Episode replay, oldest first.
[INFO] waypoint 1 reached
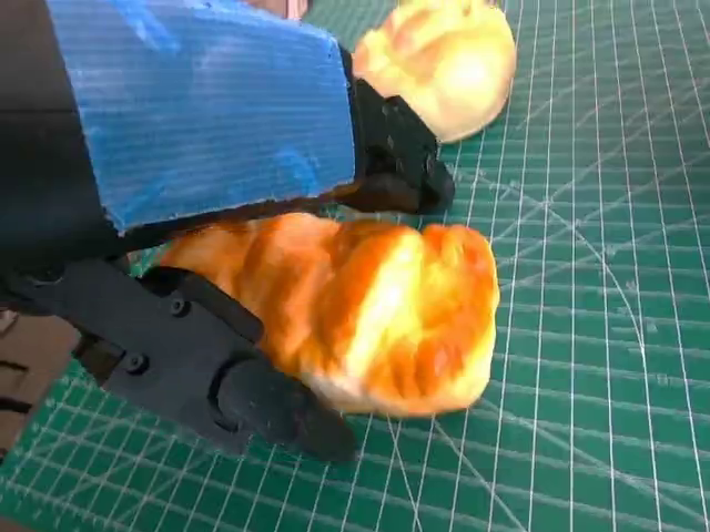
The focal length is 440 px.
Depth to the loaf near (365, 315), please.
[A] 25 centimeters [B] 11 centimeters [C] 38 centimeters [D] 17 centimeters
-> B
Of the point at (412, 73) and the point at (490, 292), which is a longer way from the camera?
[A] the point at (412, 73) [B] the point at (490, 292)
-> A
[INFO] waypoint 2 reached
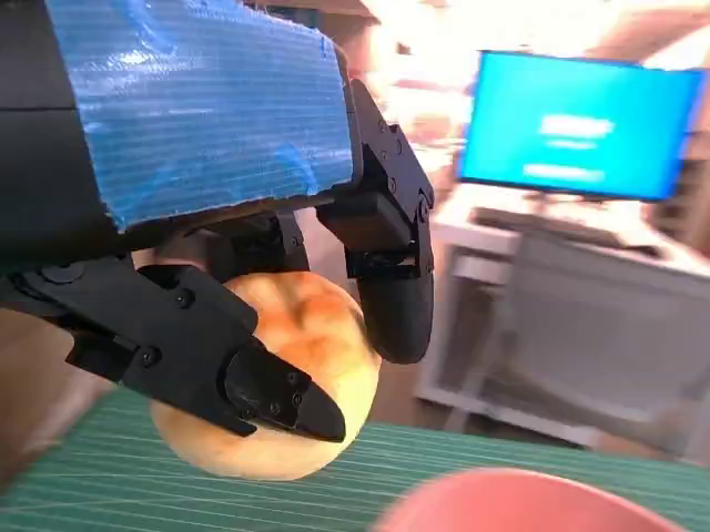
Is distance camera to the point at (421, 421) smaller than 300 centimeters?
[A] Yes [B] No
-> A
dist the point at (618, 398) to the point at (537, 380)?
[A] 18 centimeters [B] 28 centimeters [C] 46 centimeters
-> A
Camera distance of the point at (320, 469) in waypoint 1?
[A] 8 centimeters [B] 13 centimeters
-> B
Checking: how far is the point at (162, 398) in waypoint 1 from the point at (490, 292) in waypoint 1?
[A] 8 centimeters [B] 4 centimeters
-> A
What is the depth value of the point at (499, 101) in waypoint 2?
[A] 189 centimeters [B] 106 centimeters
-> B
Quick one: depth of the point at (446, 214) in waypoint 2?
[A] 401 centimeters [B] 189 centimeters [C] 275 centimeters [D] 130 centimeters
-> D
